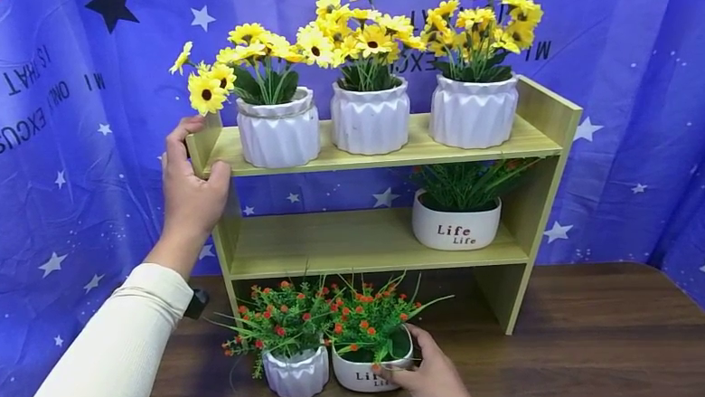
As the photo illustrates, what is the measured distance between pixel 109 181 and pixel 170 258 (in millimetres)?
372

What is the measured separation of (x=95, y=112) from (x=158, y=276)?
396 millimetres

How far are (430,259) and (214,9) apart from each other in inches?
17.59

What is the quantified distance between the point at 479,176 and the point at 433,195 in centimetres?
6.7

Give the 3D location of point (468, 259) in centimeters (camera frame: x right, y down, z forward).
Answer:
(15.3, 9.0, 58.3)

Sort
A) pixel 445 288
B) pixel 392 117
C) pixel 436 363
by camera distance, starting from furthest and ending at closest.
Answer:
pixel 445 288 → pixel 436 363 → pixel 392 117

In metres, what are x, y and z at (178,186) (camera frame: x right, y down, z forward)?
(-0.180, -0.014, 0.419)

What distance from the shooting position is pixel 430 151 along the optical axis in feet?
1.630

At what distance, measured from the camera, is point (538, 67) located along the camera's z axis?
0.612 meters

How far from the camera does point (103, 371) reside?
0.290m

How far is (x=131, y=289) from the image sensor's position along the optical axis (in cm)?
35.3

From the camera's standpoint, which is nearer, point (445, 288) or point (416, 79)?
point (416, 79)

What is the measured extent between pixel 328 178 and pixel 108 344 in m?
0.423

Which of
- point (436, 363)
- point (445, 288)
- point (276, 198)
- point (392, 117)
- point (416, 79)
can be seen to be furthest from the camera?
point (445, 288)

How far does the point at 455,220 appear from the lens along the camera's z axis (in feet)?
1.884

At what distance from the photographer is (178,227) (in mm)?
415

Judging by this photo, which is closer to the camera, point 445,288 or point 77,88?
point 77,88

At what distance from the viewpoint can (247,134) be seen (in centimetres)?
44.1

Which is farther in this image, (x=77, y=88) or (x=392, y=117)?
(x=77, y=88)

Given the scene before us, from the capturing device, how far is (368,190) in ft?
2.253

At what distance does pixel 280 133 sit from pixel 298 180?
0.766ft

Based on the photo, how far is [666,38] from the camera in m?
0.599

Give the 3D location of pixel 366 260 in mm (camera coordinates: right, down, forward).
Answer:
(18, 92, 574)
